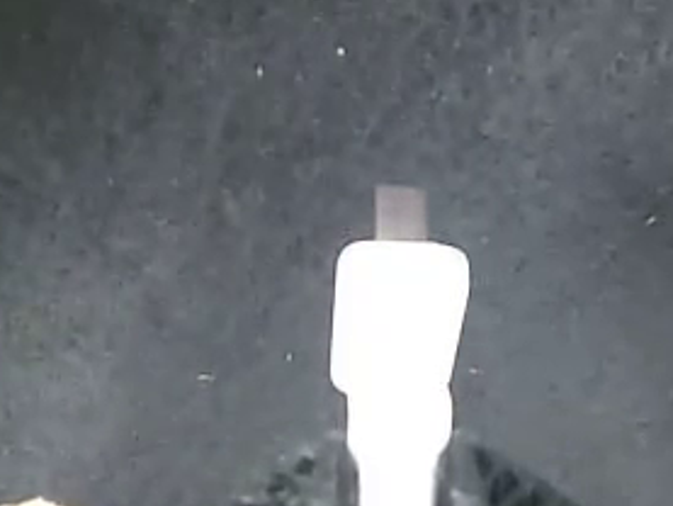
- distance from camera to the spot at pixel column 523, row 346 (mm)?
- Approximately 198 millimeters
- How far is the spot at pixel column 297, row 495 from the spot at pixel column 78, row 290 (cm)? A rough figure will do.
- Approximately 9 centimeters
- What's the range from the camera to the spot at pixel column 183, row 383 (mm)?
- Approximately 205 millimeters
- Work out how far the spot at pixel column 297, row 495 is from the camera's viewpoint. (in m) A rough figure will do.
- Approximately 0.12 meters
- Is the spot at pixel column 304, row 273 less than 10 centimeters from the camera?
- Nope
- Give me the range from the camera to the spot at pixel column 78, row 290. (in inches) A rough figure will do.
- Approximately 8 inches
